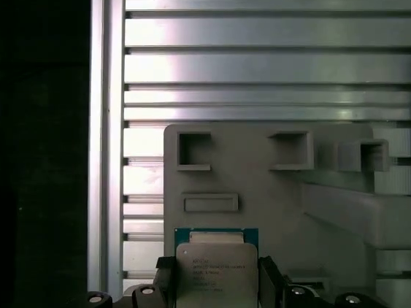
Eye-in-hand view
1. Okay, how far behind the cpu at column 216, row 276 does point column 88, row 47 sit?
By about 39 inches.
2. Okay, how far behind point column 396, row 209 does point column 93, row 130 sit?
By about 6 inches.
3. Okay, how far behind point column 131, row 164 does point column 29, row 192 sit?
By about 32 inches.
4. I want to know how far point column 225, row 237 is from the camera.
6 inches or so.
5. distance the cpu at column 216, row 276 and point column 93, row 130
I get 9 inches.
6. Let me know the depth of point column 312, row 231.
Approximately 12 inches.
